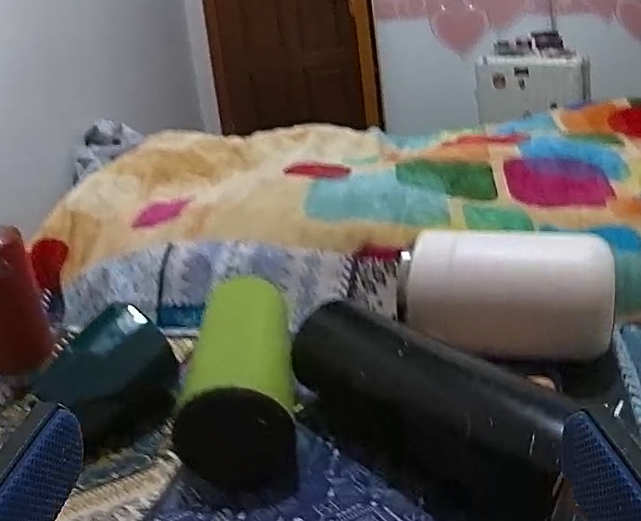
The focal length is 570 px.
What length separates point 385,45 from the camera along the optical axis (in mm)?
2085

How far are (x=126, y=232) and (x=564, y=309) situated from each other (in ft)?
2.033

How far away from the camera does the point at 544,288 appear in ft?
1.068

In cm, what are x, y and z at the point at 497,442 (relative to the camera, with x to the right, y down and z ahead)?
(7.5, 7.7, 22.6)

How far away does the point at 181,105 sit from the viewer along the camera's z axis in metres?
2.733

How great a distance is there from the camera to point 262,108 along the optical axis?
2.901m

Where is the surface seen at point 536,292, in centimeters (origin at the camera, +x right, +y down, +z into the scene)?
(12.9, 1.9, 32.7)

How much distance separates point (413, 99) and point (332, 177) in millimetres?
1485

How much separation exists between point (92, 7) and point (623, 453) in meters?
2.358

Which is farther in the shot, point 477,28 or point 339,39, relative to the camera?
point 339,39

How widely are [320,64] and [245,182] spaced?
6.962 feet

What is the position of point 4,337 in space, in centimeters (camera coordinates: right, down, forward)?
(-23.7, 5.8, 38.3)

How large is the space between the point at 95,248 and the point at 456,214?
515 mm

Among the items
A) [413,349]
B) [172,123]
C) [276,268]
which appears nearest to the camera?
[413,349]

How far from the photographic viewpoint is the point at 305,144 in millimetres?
1094

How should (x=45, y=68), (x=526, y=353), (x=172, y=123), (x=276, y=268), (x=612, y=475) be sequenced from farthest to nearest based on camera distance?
(x=172, y=123) → (x=45, y=68) → (x=276, y=268) → (x=526, y=353) → (x=612, y=475)

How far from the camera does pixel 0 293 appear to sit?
1.220ft

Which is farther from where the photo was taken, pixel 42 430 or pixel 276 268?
pixel 276 268

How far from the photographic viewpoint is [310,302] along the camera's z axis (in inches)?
24.84

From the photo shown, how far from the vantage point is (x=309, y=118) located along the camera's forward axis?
285.8 cm

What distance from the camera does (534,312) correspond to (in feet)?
1.072

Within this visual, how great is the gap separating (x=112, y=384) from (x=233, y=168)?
670 mm

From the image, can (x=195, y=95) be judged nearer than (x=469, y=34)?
No
